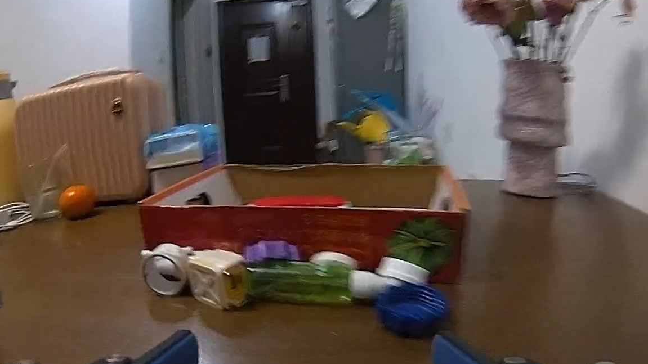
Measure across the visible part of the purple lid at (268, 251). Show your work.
Physical size: about 4.6 cm
Opposite edges: (243, 253), (297, 249)
Size in pixels = sqrt((297 - 243)^2 + (253 - 249)^2) = 54 px
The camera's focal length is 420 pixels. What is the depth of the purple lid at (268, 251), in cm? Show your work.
Distance from the camera = focal length * physical size / size in pixels = 420 * 4.6 / 54 = 35.8 cm
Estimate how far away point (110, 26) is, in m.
2.473
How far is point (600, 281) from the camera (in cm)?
35.2
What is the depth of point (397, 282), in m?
0.333
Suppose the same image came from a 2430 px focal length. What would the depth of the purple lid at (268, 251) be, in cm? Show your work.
Distance from the camera = focal length * physical size / size in pixels = 2430 * 4.6 / 54 = 207.0 cm
